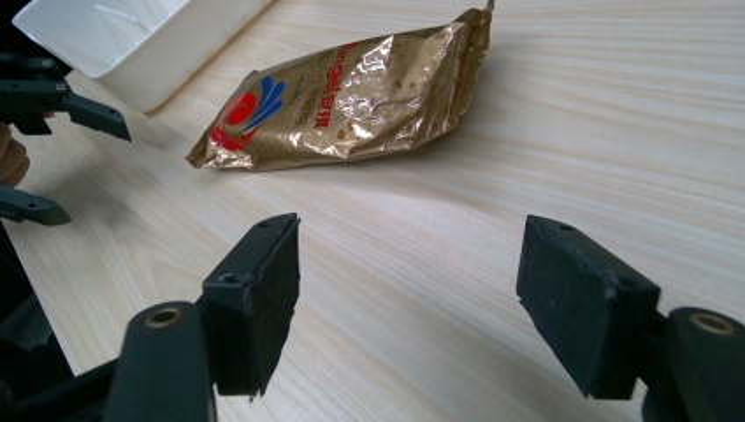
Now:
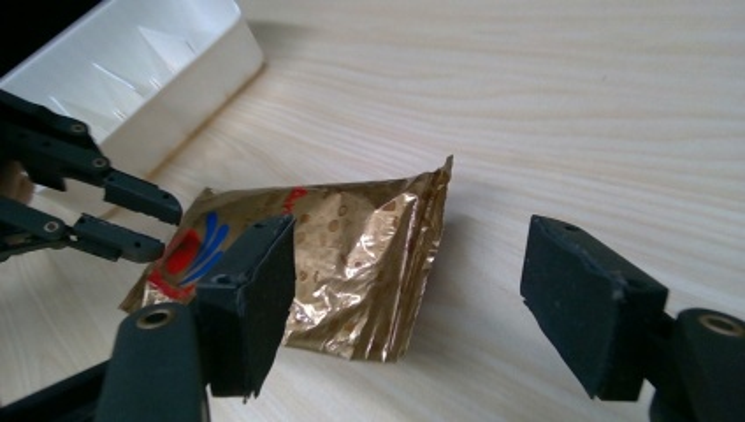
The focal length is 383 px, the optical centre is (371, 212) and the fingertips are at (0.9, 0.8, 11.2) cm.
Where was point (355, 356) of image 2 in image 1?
[415, 147]
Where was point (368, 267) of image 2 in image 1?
[421, 83]
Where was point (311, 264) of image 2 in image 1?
[368, 95]
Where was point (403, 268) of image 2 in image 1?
[456, 69]
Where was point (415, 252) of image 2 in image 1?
[465, 63]
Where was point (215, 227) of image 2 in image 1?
[271, 86]
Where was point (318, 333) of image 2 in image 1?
[378, 140]
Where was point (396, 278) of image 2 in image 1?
[450, 79]
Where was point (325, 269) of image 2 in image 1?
[381, 95]
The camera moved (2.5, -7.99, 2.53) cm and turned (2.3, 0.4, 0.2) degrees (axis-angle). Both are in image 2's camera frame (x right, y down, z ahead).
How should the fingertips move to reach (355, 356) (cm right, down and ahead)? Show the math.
In image 1: (415, 147)
Lens distortion: small
Corrected for the turn = (415, 147) rotated by (-2.3, -0.4, -0.2) degrees = (412, 163)
Disparity in y = 163 - 356 = -193 px
Pixels from centre = 163 - 212 = -49 px
Depth = (focal length * move down - pixels from centre * move ahead) / disparity = (383 * (-7.99) - (-49) * 2.53) / (-193) = (-3060.17 - (-123.97)) / (-193) = -2936.2 / (-193) = 15.2 cm
Right of the camera = (x - centre x) * depth / focal length = (355 - 371) * 15.2 / 383 = -0.6 cm
Down from the camera = (y - centre y) * depth / focal length = (356 - 212) * 15.2 / 383 = 5.7 cm
Offset = (right, down, depth) - fingertips = (-0.6, 5.7, 15.2) - (0.9, 0.8, 11.2) = (-1.5, 4.9, 4.0) cm
Between the fingers? no
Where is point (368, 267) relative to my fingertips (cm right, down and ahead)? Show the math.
In image 1: (421, 83)
Lens distortion: small
Corrected for the turn = (421, 83) rotated by (-2.3, -0.4, -0.2) degrees = (417, 100)
Disparity in y = 100 - 267 = -167 px
Pixels from centre = 100 - 212 = -112 px
Depth = (focal length * move down - pixels from centre * move ahead) / disparity = (383 * (-7.99) - (-112) * 2.53) / (-167) = (-3060.17 - (-283.36)) / (-167) = -2776.81 / (-167) = 16.6 cm
Right of the camera = (x - centre x) * depth / focal length = (368 - 371) * 16.6 / 383 = -0.1 cm
Down from the camera = (y - centre y) * depth / focal length = (267 - 212) * 16.6 / 383 = 2.4 cm
Offset = (right, down, depth) - fingertips = (-0.1, 2.4, 16.6) - (0.9, 0.8, 11.2) = (-1.0, 1.6, 5.4) cm
Between the fingers? no
